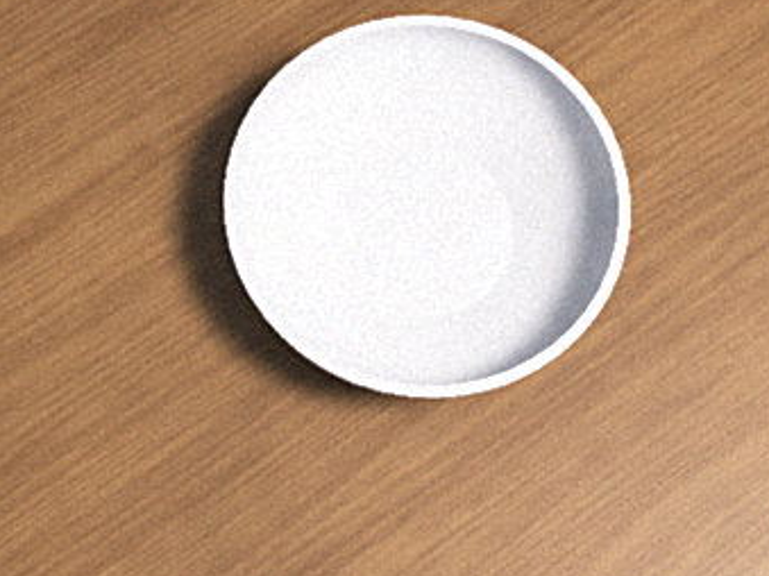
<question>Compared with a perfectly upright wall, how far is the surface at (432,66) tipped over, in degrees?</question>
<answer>~47 degrees</answer>
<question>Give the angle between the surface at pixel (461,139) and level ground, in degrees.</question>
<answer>~23 degrees</answer>
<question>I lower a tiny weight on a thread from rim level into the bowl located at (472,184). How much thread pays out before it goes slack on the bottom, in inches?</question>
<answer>~0.8 inches</answer>
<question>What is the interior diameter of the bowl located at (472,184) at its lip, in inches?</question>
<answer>~3.5 inches</answer>
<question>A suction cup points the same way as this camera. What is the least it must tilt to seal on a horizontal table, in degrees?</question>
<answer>~18 degrees</answer>
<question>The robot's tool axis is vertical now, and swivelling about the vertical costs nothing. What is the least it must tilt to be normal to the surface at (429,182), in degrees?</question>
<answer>~0 degrees</answer>
